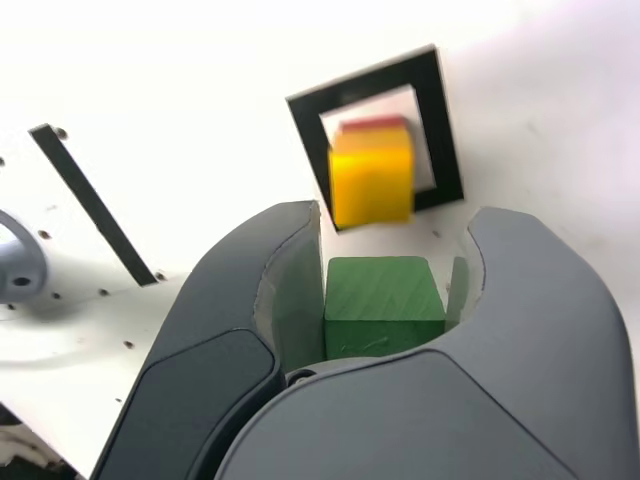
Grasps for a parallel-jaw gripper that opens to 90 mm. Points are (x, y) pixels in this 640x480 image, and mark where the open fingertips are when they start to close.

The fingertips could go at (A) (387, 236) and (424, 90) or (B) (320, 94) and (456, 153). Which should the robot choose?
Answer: A

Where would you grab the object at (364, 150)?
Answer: [[316, 172], [428, 166]]

